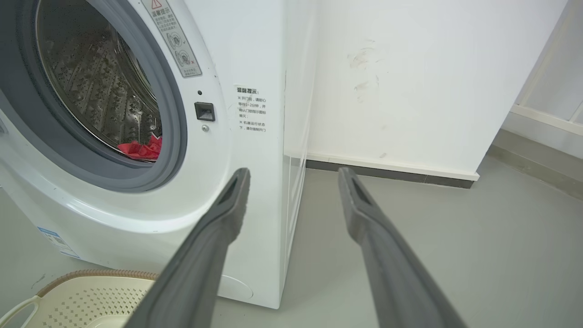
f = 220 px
Input: Which one is closer up, the spot at (385, 279) or the spot at (530, 196)?
Output: the spot at (385, 279)
Input: Could you work out the distance between the spot at (481, 210) and the spot at (40, 94)? (Unit: cm)
Output: 127.7 centimeters
Input: Of the two, the spot at (376, 159) and the spot at (488, 286), which is closest to the camera?
Output: the spot at (488, 286)
Input: Need the farther of the spot at (481, 210) and the spot at (40, 94) from the camera.
Output: the spot at (481, 210)
Input: For this image, determine the depth of the spot at (220, 112). (Unit: cm)
Output: 26.3 centimeters
